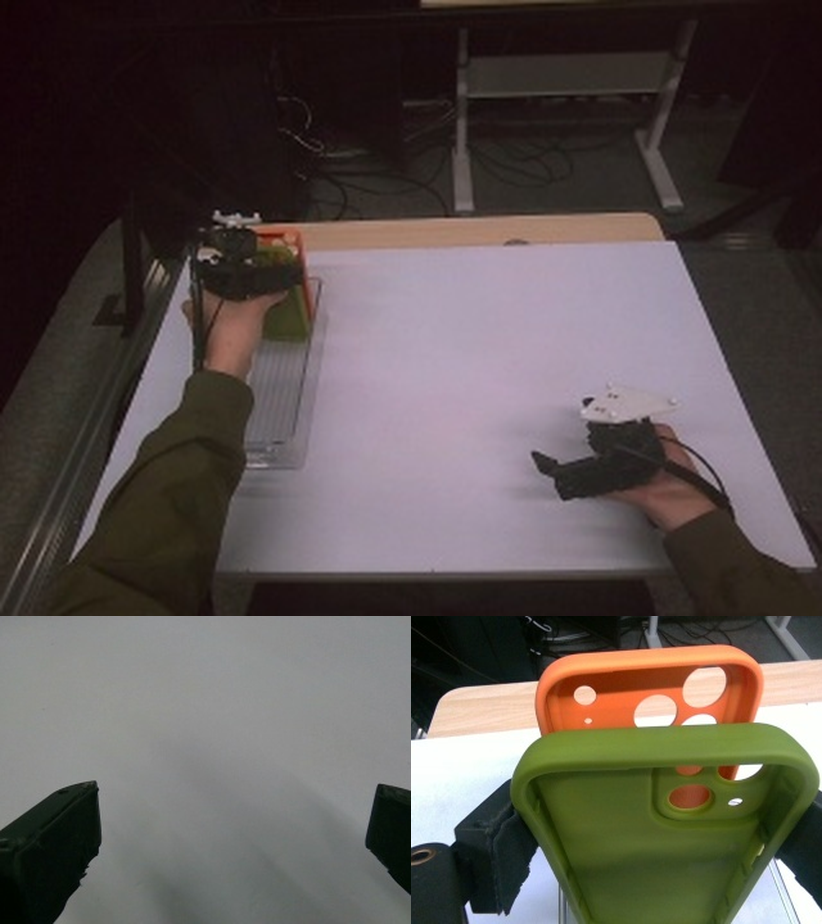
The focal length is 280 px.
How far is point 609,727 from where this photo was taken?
109 millimetres

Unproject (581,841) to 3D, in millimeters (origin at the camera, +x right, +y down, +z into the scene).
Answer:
(-11, 22, 88)

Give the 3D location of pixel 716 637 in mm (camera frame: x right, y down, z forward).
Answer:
(566, -756, 1555)

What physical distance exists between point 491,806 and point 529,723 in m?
0.25

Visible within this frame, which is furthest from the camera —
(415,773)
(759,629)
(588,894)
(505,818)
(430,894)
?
(759,629)

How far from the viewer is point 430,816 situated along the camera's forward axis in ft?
0.75

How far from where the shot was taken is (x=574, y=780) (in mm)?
71

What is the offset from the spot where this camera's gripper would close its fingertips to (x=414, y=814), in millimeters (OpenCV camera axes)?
(-178, 28, 118)

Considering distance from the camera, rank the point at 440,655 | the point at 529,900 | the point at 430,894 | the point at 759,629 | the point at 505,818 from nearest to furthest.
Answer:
the point at 430,894 < the point at 505,818 < the point at 529,900 < the point at 440,655 < the point at 759,629

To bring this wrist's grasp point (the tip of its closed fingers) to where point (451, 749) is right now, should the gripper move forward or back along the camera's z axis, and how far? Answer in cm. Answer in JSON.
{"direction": "forward", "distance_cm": 15.2}

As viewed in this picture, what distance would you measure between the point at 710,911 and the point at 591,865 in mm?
76

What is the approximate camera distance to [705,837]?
0.09 metres

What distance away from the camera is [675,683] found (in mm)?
95

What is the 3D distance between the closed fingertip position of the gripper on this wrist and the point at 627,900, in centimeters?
5.2

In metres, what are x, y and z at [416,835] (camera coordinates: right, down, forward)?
(-0.154, 0.051, 0.220)

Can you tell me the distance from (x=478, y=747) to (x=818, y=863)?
0.893ft

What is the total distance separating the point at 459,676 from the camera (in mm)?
1134

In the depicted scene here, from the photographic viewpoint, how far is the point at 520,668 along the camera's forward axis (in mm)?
1210

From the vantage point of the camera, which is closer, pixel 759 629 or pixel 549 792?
pixel 549 792

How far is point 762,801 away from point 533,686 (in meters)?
0.32

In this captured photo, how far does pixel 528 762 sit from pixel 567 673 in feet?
0.11

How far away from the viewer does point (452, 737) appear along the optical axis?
0.27 m

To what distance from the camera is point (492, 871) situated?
0.07 meters

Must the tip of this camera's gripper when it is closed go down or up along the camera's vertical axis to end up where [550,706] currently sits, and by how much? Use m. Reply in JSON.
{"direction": "up", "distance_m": 0.026}

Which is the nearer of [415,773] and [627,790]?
[627,790]

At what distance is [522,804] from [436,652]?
124.7 centimetres
